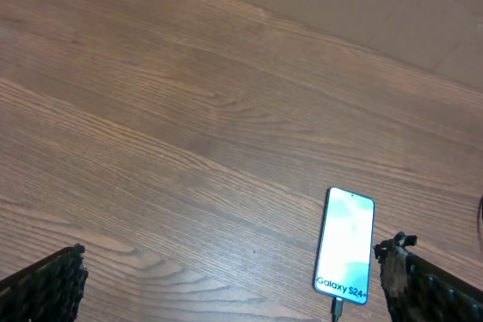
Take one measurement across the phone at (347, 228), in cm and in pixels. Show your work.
Physical span ≈ 15.5 cm
Edge pixels: (340, 297), (352, 192)
Span in the image = √((352 - 340)² + (297 - 192)²) = 106 px
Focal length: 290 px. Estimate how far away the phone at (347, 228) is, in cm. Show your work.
Depth = focal length · physical span / span in the image = 290 · 15.5 / 106 = 42.4 cm
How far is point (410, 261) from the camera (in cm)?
8.2
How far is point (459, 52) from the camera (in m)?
0.561
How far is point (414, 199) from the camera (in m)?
0.474
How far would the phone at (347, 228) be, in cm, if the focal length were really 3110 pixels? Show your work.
Depth = focal length · physical span / span in the image = 3110 · 15.5 / 106 = 454.8 cm
